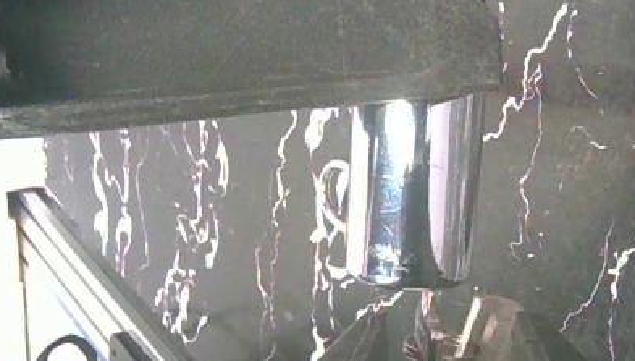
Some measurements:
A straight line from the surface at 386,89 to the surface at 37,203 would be 0.614 m long.
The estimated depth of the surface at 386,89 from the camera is 0.114 m.
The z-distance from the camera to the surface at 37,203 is 0.674 m.
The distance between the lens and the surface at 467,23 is 0.114 m.
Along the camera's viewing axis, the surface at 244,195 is 0.379 m out.
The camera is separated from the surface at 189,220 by 0.433 m.
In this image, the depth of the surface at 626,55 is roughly 0.192 m.
